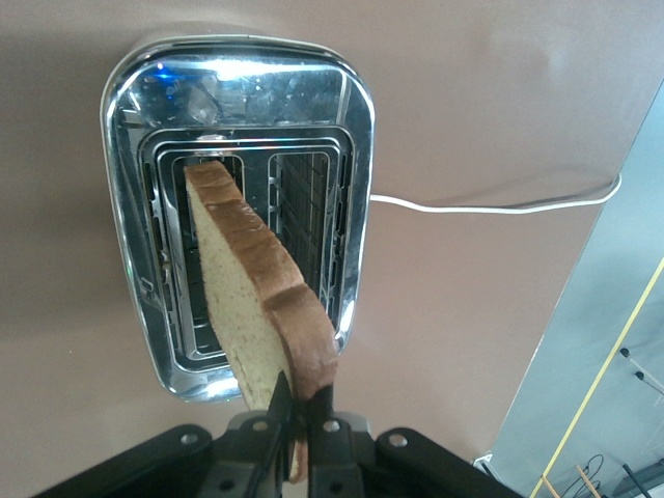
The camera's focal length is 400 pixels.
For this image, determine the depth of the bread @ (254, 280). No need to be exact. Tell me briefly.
150 millimeters.
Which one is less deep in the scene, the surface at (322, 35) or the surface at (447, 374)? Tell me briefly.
The surface at (322, 35), it seems.
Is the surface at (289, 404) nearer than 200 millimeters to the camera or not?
Yes
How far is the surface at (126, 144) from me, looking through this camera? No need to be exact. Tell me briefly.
Somewhere near 199 millimeters.
